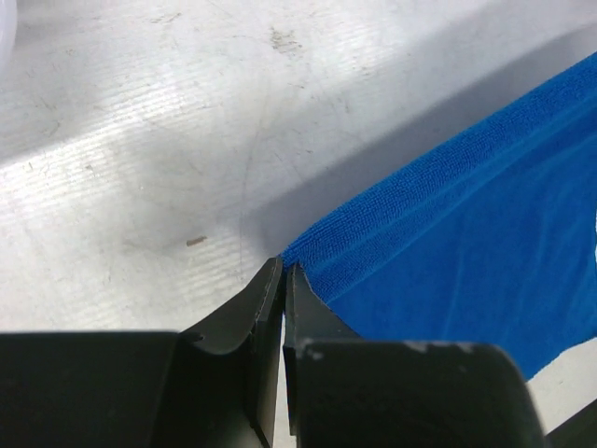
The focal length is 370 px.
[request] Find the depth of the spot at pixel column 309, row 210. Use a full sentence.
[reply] Relative to the camera, the spot at pixel column 309, row 210 sits at a depth of 10 inches.
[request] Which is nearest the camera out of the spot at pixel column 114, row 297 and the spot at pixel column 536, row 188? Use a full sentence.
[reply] Of the spot at pixel column 114, row 297 and the spot at pixel column 536, row 188, the camera is closer to the spot at pixel column 114, row 297.
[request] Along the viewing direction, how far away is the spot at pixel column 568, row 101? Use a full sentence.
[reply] From the look of it, the spot at pixel column 568, row 101 is 7 inches from the camera.
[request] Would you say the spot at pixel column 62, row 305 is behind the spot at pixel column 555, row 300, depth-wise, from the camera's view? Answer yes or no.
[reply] No
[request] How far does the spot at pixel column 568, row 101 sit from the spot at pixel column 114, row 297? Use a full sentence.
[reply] A straight line from the spot at pixel column 114, row 297 to the spot at pixel column 568, row 101 would be 10 inches long.
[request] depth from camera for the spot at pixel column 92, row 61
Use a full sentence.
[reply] Along the camera's viewing axis, the spot at pixel column 92, row 61 is 7 inches out.
